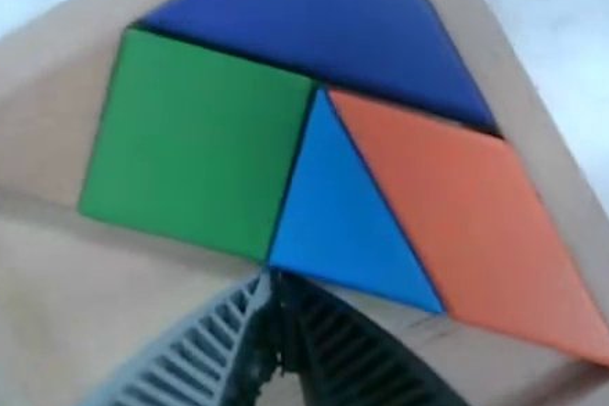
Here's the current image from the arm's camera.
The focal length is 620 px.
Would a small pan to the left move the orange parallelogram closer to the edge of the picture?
yes

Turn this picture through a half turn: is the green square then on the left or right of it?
right

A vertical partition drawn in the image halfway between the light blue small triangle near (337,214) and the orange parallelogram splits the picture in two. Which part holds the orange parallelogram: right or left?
right

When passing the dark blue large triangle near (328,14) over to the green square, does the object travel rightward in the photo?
no

